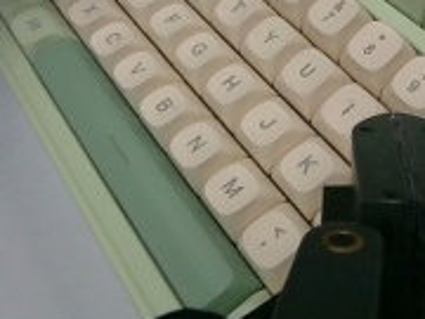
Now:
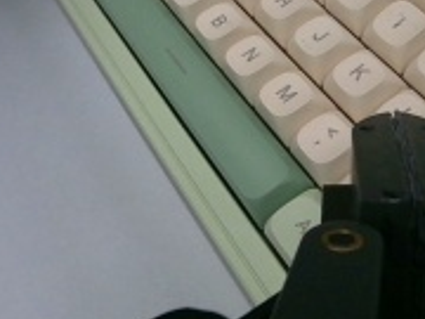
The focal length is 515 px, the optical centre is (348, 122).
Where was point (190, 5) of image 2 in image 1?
[134, 87]
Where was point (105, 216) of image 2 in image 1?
[49, 310]
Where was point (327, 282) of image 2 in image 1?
on the gripper
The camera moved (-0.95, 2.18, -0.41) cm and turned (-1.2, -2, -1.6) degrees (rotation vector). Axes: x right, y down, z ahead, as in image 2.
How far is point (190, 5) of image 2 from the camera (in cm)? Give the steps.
In image 1: (134, 87)
Lens distortion: small
With the camera's turn undone = (134, 87) rotated by (1.2, 2, 1.6) degrees = (156, 71)
Parallax in y = 71 - 5 = 66 px
Pixels from centre = 71 - 122 = -51 px
Depth = (focal length * move down - pixels from centre * move ahead) / parallax = (515 * 2.18 - (-51) * (-0.41)) / 66 = (1122.7 - 20.91) / 66 = 1101.79 / 66 = 16.7 cm
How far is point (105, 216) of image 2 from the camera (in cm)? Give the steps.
In image 1: (49, 310)
Lens distortion: small
With the camera's turn undone = (49, 310) rotated by (1.2, 2, 1.6) degrees = (70, 286)
Parallax in y = 286 - 216 = 70 px
Pixels from centre = 286 - 122 = 164 px
Depth = (focal length * move down - pixels from centre * move ahead) / parallax = (515 * 2.18 - 164 * (-0.41)) / 70 = (1122.7 - (-67.24)) / 70 = 1189.94 / 70 = 17.0 cm
